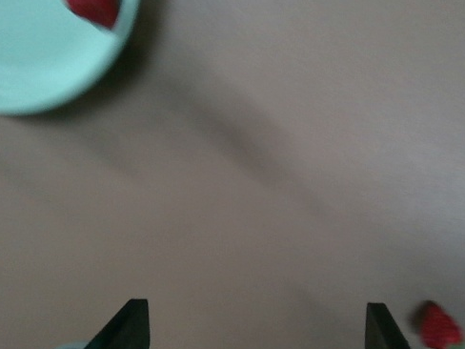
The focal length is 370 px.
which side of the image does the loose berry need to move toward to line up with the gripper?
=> Left
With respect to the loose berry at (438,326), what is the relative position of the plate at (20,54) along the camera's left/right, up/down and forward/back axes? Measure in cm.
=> Left: 29.9 cm; up: 19.8 cm; back: 2.9 cm
